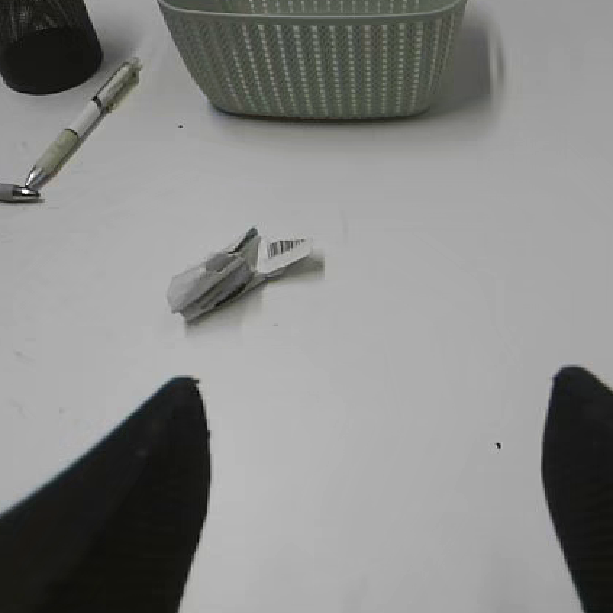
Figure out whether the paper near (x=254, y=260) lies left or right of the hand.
Confirmed: left.
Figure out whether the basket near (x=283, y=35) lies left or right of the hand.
Confirmed: left.
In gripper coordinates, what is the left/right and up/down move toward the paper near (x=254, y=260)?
You'd move 7.1 centimeters left and 9.7 centimeters down.
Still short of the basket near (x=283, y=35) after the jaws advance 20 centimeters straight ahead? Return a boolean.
true
